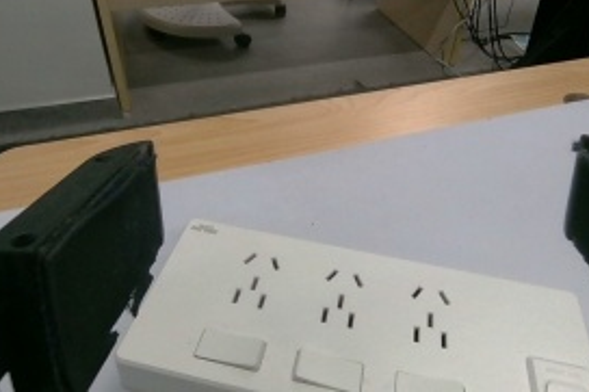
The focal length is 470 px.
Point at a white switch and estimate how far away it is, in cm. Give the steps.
Location: (228, 349)
Endpoints: (199, 342), (263, 356)
Size in the image = sqrt((263 - 199)**2 + (356 - 342)**2) = 66 px
True size ~ 2.9 cm
Depth = focal length * true size / size in the image = 470 * 2.9 / 66 = 20.7 cm
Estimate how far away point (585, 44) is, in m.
1.407
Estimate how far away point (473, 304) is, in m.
0.235
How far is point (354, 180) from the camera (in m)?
0.338
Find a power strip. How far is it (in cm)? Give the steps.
Location: (278, 312)
Endpoints: (141, 306), (577, 306)
Size in the image = 577 - 141 = 436 px
True size ~ 21.6 cm
Depth = focal length * true size / size in the image = 470 * 21.6 / 436 = 23.3 cm
